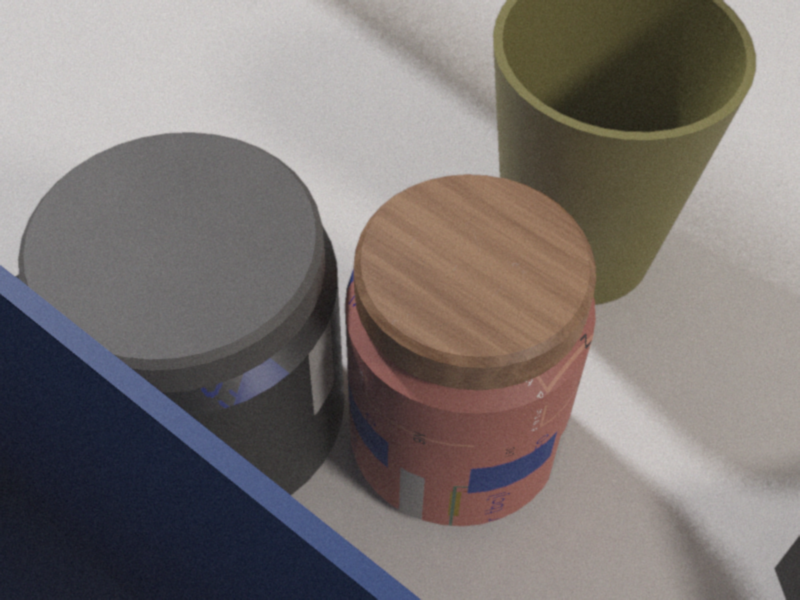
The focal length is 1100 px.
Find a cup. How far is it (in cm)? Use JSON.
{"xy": [618, 90], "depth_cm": 39.5}
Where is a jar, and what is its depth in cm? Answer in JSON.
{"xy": [203, 288], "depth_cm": 29.0}
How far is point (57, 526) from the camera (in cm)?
34.3
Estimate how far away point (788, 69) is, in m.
0.479
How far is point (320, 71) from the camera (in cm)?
47.4
